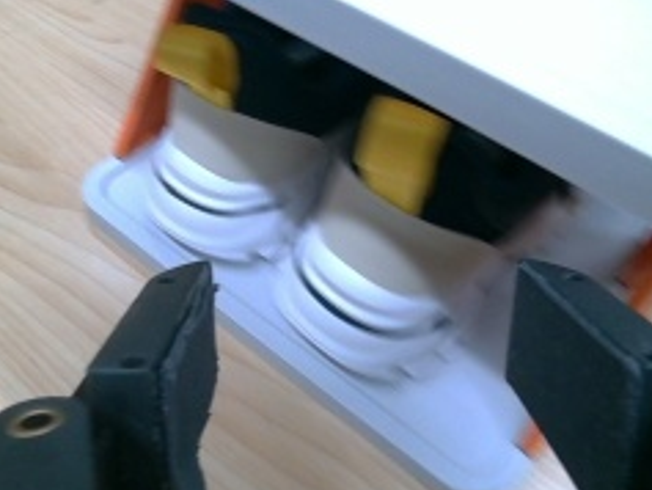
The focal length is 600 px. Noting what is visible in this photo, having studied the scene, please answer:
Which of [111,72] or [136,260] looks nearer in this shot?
[136,260]

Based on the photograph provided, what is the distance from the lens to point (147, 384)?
0.223 ft

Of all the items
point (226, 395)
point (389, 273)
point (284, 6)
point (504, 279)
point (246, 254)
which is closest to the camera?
point (284, 6)

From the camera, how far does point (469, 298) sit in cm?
23.9

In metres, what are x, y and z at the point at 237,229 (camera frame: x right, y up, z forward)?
(-0.038, 0.006, 0.260)

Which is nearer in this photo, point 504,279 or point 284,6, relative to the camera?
point 284,6

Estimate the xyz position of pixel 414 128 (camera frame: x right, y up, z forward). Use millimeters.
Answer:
(27, 36, 188)

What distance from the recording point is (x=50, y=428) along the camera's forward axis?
6.3cm

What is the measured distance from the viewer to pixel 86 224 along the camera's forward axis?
291 millimetres

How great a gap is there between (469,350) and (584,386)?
184 mm

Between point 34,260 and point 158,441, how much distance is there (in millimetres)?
236

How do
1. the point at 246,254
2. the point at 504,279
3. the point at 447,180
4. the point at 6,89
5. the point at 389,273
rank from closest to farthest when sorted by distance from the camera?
the point at 447,180 < the point at 389,273 < the point at 246,254 < the point at 504,279 < the point at 6,89

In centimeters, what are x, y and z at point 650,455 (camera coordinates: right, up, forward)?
(4.0, -2.6, 7.3)

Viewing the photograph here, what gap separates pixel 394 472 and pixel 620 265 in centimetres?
15.7

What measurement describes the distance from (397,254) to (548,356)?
0.401ft

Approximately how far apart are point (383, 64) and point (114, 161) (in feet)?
0.647

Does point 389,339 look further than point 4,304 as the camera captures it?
No

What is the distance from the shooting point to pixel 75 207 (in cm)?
29.6

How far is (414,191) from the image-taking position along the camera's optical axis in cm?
19.6

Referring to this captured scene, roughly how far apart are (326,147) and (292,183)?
0.071ft

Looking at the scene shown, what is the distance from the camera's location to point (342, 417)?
0.244m

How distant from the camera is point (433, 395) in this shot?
0.808 feet

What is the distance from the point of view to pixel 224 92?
0.726 ft
